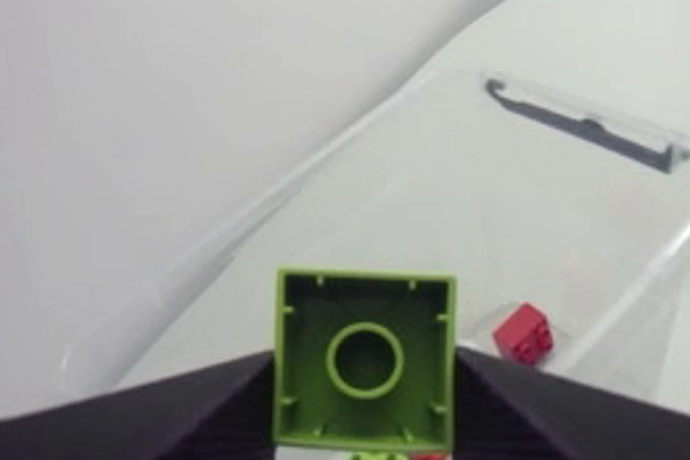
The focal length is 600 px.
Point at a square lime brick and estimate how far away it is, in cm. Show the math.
Position in the image: (366, 355)
Opposite edges: (359, 453), (366, 274)
Span in pixels = sqrt((366 - 359)^2 + (453 - 274)^2) = 179 px
True span: about 3.2 cm
Depth = focal length * true span / span in pixels = 600 * 3.2 / 179 = 10.7 cm
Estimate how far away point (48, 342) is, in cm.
46.1
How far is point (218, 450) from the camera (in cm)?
6.8
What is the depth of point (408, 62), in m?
0.710
